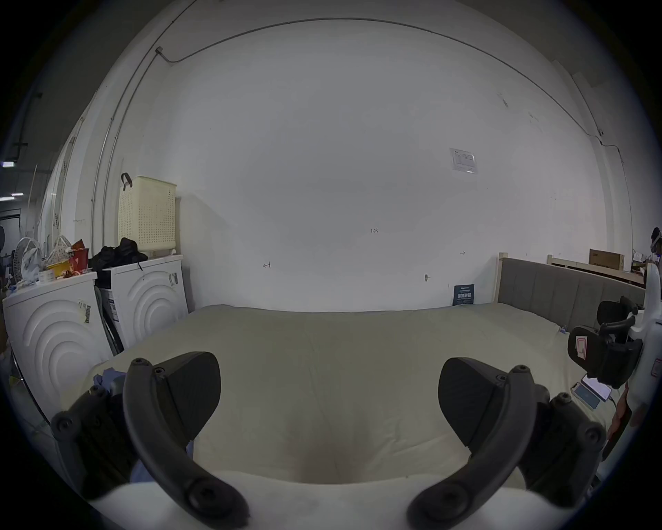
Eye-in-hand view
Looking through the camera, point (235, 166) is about 1080 millimeters away.
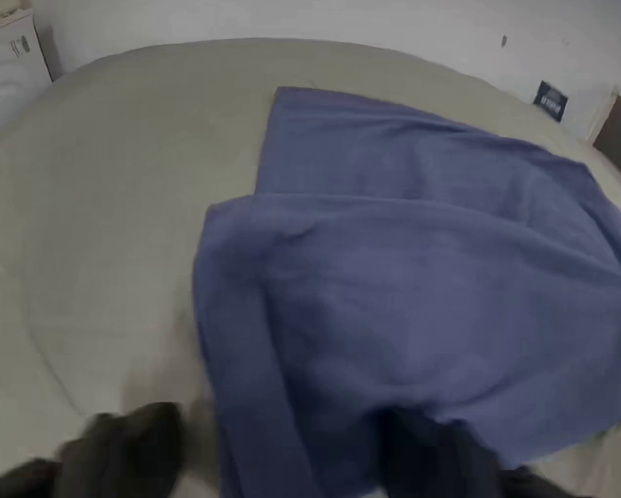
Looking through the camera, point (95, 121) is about 324 millimeters away.
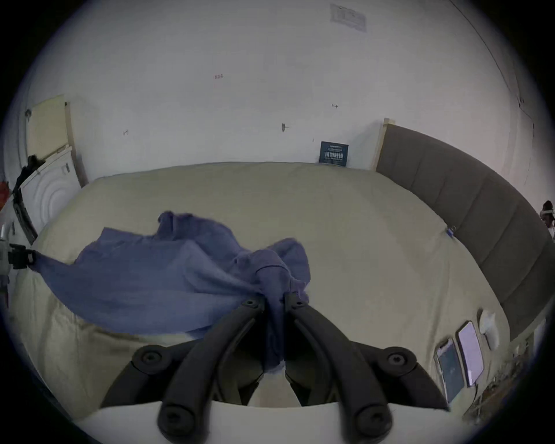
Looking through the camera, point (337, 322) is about 211 millimeters away.
